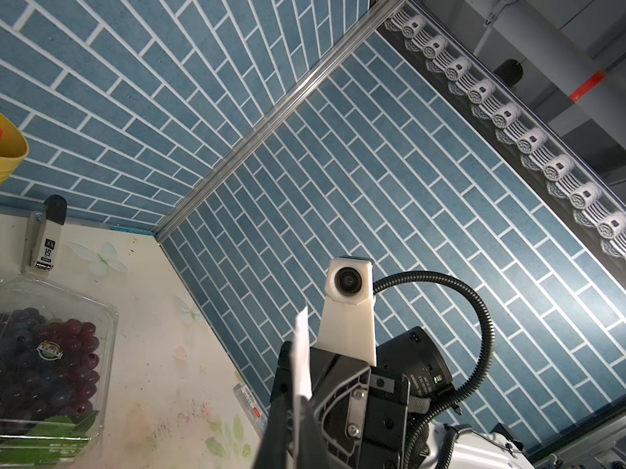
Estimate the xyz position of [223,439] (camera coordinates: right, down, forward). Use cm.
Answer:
(-18.0, 38.6, 49.1)

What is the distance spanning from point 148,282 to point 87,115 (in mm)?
344

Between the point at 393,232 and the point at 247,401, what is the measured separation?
21.32 inches

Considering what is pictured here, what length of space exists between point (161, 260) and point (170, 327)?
0.688 feet

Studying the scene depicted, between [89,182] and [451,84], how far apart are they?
34.91 inches

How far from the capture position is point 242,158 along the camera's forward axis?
781 mm

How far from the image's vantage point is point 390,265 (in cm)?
70.8

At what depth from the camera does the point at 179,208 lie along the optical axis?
77.5 cm

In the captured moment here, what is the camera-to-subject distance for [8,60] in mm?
320

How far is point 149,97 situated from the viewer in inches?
19.14

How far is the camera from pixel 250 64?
60.4cm

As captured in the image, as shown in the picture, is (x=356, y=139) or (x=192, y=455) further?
(x=356, y=139)

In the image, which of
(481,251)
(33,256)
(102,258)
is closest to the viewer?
(33,256)

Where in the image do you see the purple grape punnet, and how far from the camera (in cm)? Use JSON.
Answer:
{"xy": [4, 366], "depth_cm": 23.0}

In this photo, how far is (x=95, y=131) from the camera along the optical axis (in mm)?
458

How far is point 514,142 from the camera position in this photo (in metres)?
0.701

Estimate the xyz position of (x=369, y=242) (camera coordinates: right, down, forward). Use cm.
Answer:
(14.7, 2.4, 72.1)

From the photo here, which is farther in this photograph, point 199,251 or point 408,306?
point 199,251
